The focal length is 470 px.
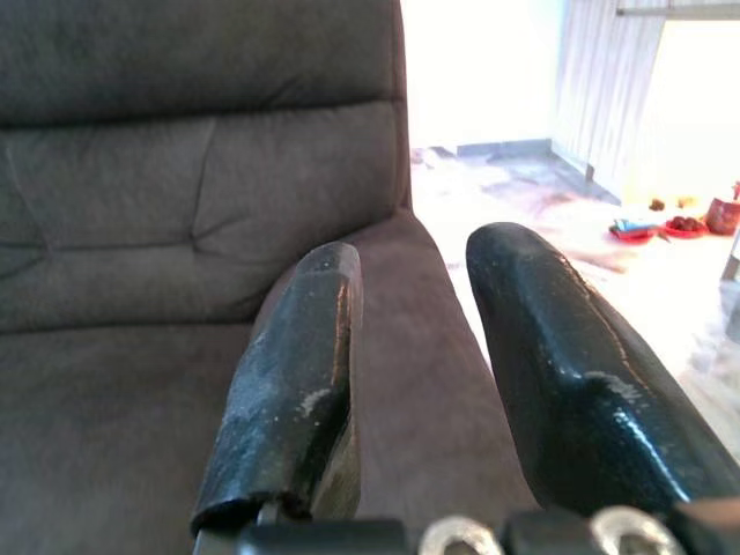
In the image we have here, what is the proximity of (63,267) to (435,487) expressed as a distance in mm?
668

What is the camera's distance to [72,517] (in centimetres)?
42.9

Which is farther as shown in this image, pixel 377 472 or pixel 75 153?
pixel 75 153

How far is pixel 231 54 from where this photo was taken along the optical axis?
641mm

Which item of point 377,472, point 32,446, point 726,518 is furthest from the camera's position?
point 32,446

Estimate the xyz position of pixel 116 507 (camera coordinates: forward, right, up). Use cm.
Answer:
(43.7, -24.1, -22.9)

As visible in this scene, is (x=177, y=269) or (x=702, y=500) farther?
(x=177, y=269)

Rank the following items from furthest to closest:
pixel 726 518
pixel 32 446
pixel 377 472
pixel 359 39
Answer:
pixel 359 39 > pixel 32 446 > pixel 377 472 > pixel 726 518

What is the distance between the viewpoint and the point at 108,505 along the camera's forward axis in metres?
0.438

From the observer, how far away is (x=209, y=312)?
2.350 ft

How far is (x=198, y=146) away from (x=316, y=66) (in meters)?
0.208

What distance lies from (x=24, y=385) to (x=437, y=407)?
0.542 m

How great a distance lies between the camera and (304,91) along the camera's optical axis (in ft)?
2.209

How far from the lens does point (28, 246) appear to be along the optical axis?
71.7cm

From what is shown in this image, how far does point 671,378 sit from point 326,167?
64.7cm

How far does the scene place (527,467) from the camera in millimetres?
78

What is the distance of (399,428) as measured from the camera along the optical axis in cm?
37.4

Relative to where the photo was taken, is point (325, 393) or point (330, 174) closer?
point (325, 393)

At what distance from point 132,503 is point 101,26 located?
59.8 centimetres

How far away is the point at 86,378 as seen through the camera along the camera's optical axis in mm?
597

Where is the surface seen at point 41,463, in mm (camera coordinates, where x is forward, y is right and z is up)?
(479, -342, -205)

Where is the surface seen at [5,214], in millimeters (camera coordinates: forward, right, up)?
(708, -559, 79)

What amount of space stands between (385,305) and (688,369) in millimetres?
1056
